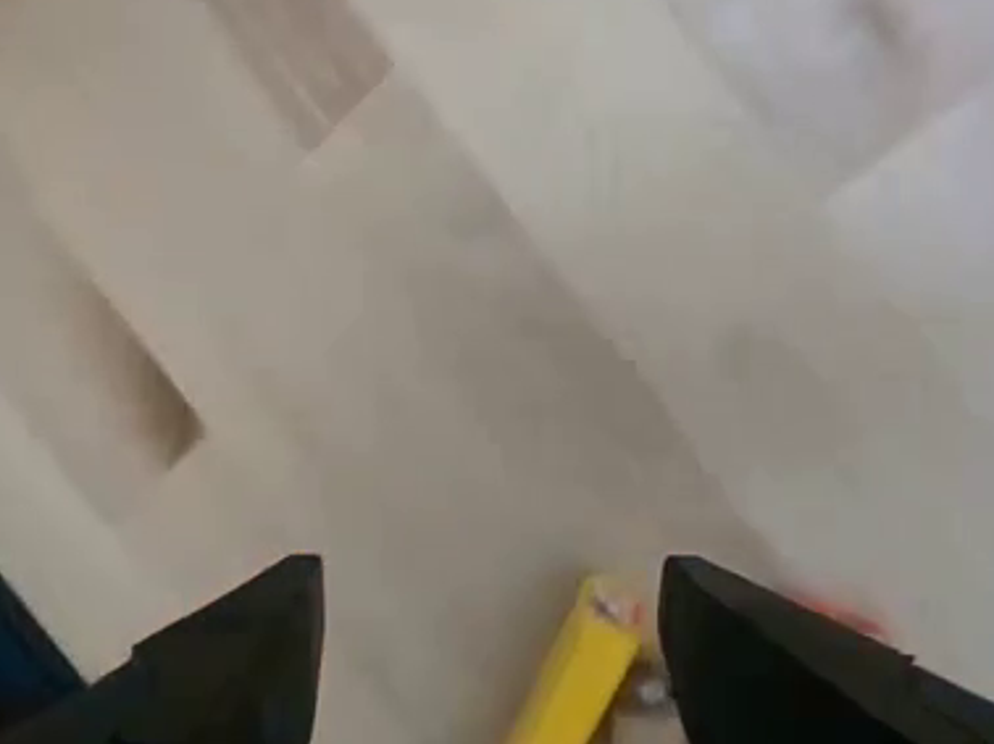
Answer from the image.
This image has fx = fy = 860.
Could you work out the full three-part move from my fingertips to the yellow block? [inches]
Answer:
You'd move 0.7in to the right, 2.8in down and 2.3in forward.
